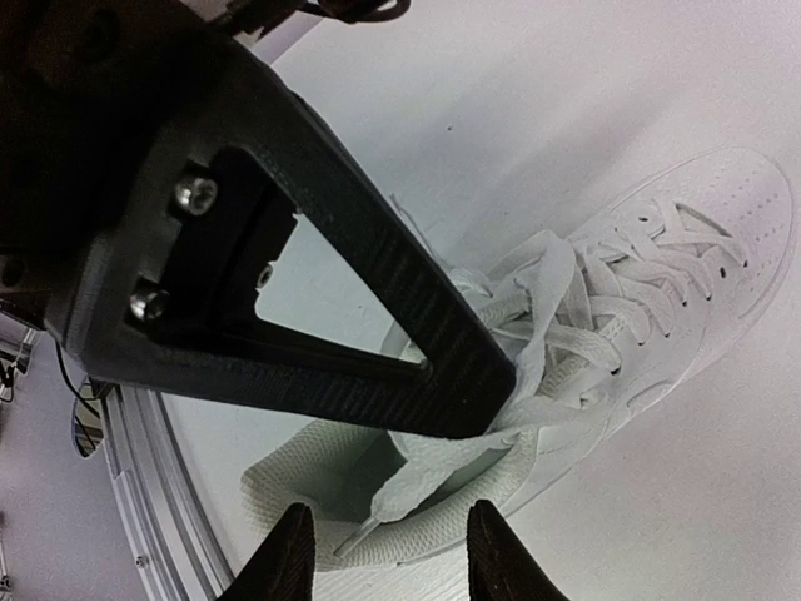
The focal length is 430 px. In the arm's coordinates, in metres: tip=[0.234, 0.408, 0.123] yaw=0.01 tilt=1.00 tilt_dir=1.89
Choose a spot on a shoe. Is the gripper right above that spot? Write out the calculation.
Shoe: pixel (610, 313)
Going straight down, the gripper lands at: (400, 517)
Offset right in the picture ≈ 0.057 m
Offset up in the picture ≈ 0.050 m
Picture right, in the arm's axes = (cos(yaw), sin(yaw)) = (cos(0.01), sin(0.01)) = (1.000, 0.010)
Picture up, in the arm's axes = (-sin(yaw), cos(yaw)) = (-0.010, 1.000)
Move = offset right · picture right + offset up · picture up = 0.057 · (1.000, 0.010) + 0.050 · (-0.010, 1.000) = (0.057, 0.051) m
Target = tip + move = (0.234, 0.408) + (0.057, 0.051) = (0.291, 0.459) m
Distance to move = √(0.057² + 0.051²) = 0.076 m
Lined up (within 0.02 m)? 0.076 ≥ 0.02, so no
